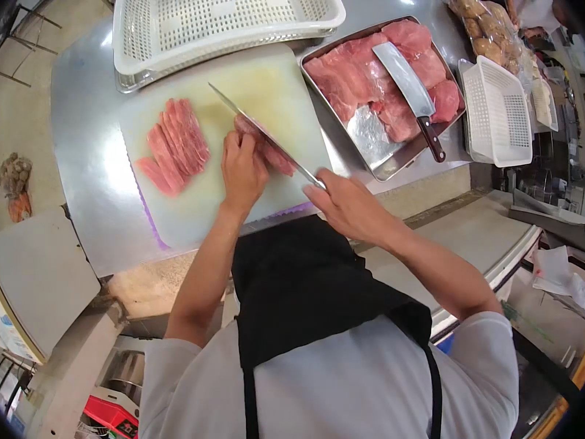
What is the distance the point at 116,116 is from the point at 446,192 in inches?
84.46

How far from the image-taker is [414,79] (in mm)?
394

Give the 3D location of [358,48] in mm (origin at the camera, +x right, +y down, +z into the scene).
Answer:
(150, -373, 374)

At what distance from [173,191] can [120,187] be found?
6.14 inches

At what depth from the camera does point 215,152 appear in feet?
1.319

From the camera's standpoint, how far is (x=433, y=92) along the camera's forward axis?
42.4cm

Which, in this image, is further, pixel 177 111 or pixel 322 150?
pixel 322 150

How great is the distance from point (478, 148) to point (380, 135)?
1.363ft

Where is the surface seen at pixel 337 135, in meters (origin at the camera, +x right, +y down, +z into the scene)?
(0.102, -0.186, 0.470)

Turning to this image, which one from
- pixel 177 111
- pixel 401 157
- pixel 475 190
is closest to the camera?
pixel 177 111

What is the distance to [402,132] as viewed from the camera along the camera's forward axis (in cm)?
44.8

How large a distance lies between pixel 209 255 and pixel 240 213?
0.090 m

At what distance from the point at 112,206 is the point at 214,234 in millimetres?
295

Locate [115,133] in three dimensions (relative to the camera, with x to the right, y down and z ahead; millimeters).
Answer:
(-406, -195, 368)

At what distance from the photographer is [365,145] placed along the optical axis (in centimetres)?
47.7

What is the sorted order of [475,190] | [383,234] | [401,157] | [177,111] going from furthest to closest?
[475,190]
[401,157]
[177,111]
[383,234]

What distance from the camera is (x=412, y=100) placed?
40.4cm

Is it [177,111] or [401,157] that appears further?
[401,157]

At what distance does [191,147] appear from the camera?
14.64 inches

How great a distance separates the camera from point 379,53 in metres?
0.372

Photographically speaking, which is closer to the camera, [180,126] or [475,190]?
[180,126]

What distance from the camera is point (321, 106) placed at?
446mm

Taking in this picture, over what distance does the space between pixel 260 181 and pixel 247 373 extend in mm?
291
